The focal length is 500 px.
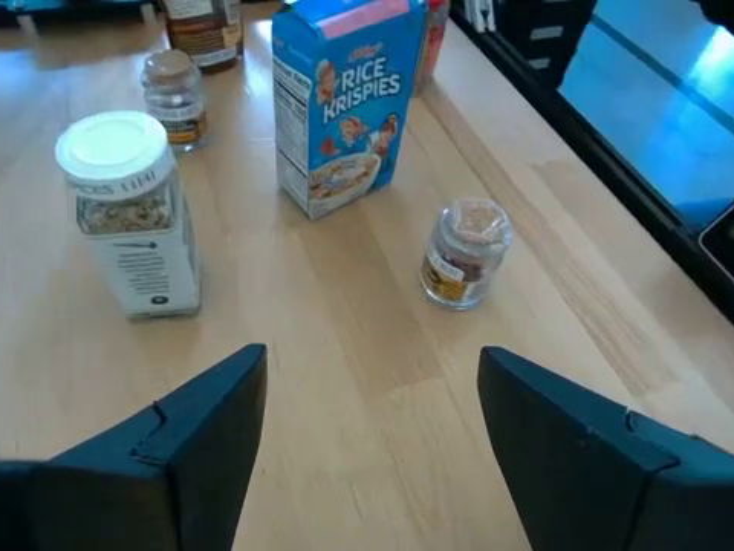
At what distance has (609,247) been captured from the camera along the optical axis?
0.345 metres

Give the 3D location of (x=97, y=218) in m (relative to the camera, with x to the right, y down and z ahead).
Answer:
(-0.115, -0.024, 0.201)

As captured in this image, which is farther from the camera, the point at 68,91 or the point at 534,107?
the point at 534,107

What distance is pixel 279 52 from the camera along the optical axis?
257 mm

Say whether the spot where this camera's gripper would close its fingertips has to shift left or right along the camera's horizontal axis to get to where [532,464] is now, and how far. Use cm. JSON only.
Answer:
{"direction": "right", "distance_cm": 2.7}

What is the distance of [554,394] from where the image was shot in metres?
0.082

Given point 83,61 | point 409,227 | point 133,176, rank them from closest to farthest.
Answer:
point 133,176, point 409,227, point 83,61

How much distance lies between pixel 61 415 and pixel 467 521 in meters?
0.200

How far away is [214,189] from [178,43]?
5.84 inches

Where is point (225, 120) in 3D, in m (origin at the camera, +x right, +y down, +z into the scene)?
(-0.112, -0.123, 0.383)

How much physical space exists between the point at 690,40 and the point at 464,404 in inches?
107.61

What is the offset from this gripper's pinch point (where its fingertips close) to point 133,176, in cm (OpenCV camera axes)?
(-9.3, -5.9, 7.9)

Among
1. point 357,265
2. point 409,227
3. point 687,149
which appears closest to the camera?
point 357,265

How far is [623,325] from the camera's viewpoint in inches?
12.07

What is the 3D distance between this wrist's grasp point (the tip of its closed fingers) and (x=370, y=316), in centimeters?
17.8

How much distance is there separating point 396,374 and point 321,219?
119 millimetres

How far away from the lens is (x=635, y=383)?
28.3cm

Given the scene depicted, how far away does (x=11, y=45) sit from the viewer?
1.357 ft

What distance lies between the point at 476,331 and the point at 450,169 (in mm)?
140

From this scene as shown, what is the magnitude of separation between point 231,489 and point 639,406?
259 mm

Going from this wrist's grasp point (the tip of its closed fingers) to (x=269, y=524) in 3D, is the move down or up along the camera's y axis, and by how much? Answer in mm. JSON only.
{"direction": "down", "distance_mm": 90}

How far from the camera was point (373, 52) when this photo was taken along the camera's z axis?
261mm

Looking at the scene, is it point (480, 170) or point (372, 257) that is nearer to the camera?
point (372, 257)

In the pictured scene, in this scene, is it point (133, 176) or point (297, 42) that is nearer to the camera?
point (133, 176)

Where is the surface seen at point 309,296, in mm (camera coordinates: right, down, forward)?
(-35, 12, 292)

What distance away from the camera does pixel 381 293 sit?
299mm

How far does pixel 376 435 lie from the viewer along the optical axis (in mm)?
246
